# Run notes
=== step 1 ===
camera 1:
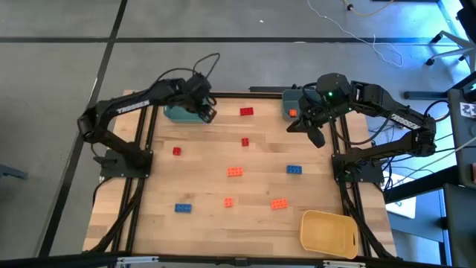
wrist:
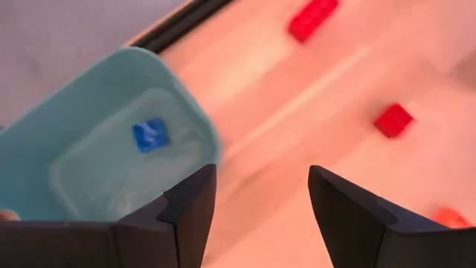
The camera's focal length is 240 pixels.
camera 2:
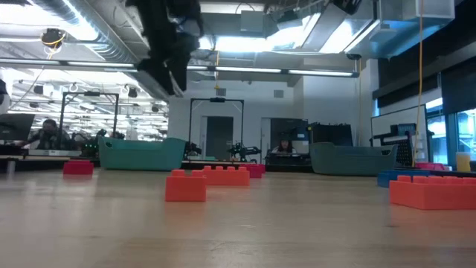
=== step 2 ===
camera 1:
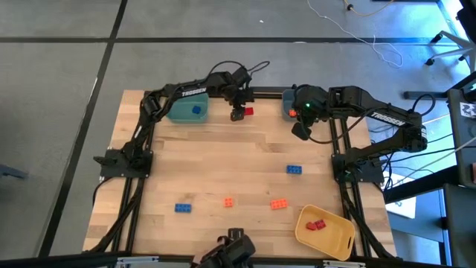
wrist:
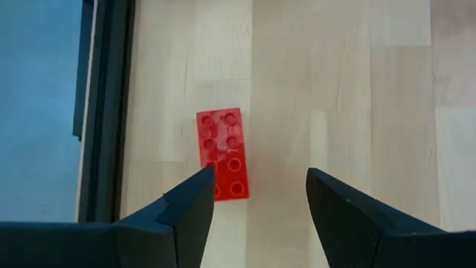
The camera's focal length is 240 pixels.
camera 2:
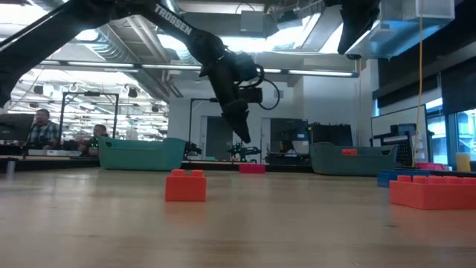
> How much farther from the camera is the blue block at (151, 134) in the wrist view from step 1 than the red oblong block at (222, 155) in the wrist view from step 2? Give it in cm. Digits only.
10.1
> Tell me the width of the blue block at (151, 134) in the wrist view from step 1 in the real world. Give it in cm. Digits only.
3.5
